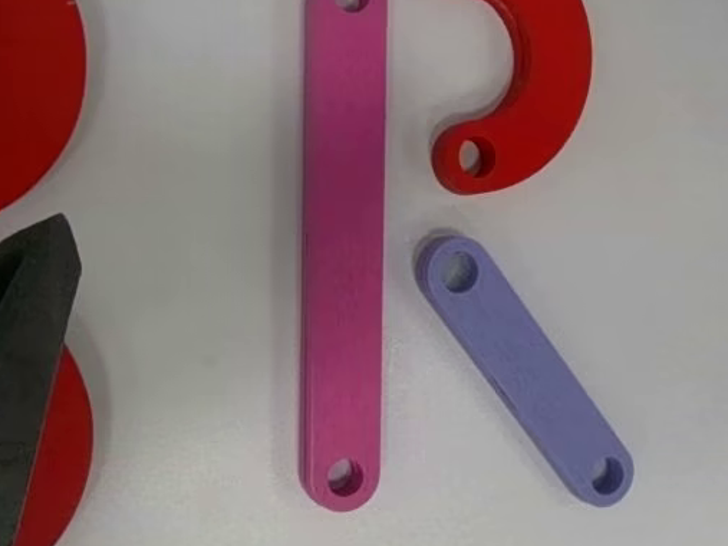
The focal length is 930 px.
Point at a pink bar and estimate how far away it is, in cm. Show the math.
Pixel: (345, 23)
Opposite edges: (303, 232), (383, 233)
Size in pixels = √((383 - 303)² + (233 - 232)²) = 80 px
True size ≈ 1.9 cm
Depth = focal length · true size / size in pixels = 930 · 1.9 / 80 = 22.1 cm
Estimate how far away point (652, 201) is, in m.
0.255
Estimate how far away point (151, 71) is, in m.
0.206
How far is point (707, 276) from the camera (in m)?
0.263
